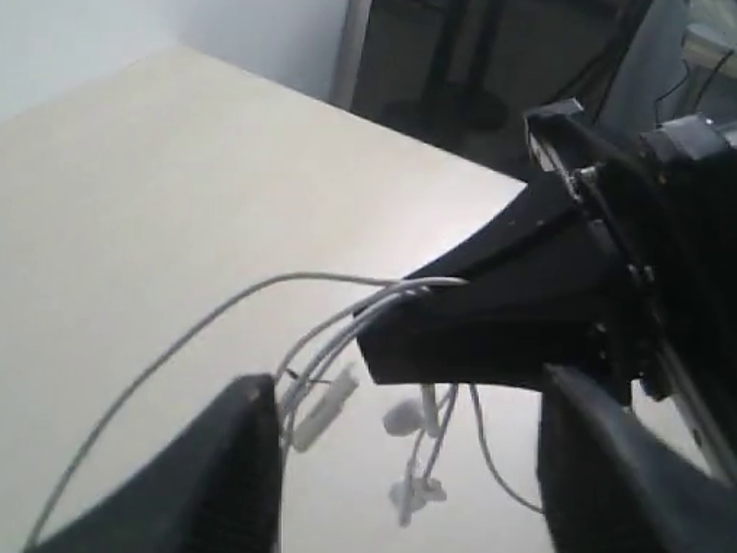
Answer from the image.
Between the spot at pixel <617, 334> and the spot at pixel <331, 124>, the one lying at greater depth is the spot at pixel <331, 124>.
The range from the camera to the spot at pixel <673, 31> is 1879 mm.
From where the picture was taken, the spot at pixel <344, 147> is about 807 mm away.
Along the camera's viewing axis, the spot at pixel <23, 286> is 554 mm out.
